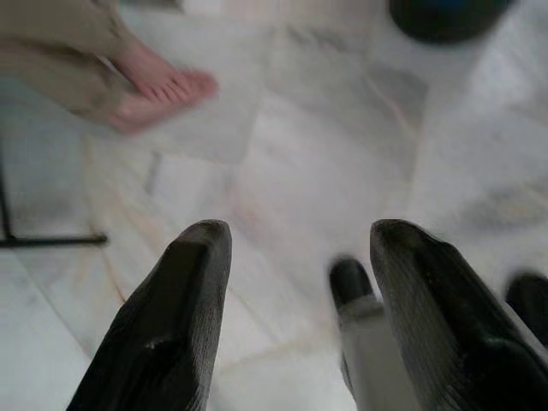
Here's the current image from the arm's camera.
point (493,85) z-depth (cm) = 64.0
point (405,169) z distance from camera (cm) = 64.0
straight-line distance point (377,245) to point (405,169) (cm) = 58.8
point (377,245) z distance from camera (cm) = 9.7
